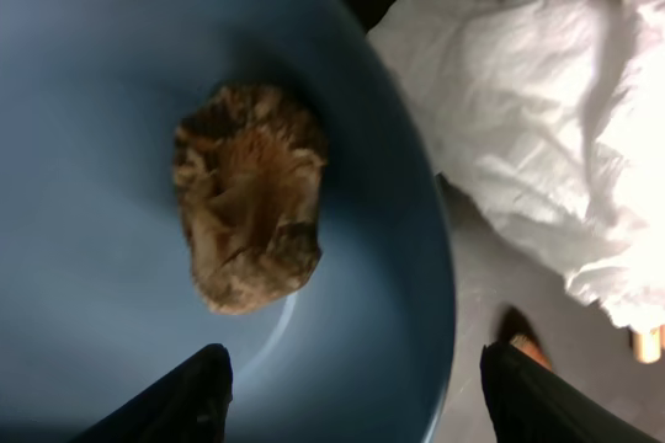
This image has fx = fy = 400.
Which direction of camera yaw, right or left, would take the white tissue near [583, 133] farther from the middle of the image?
Left

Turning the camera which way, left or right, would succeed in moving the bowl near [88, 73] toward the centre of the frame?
Left

